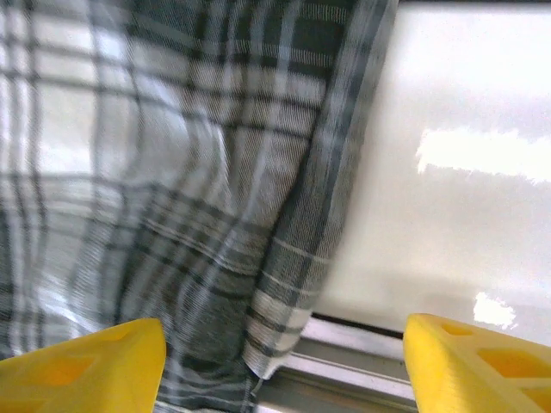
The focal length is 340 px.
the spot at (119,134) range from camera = 0.113 meters
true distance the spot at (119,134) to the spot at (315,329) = 0.092 meters
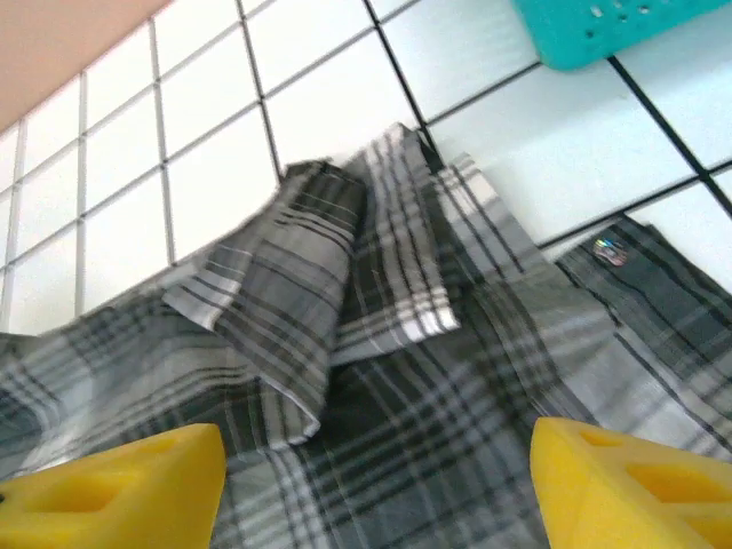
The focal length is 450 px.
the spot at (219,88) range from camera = 0.367 meters
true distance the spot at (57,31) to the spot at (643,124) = 0.525 meters
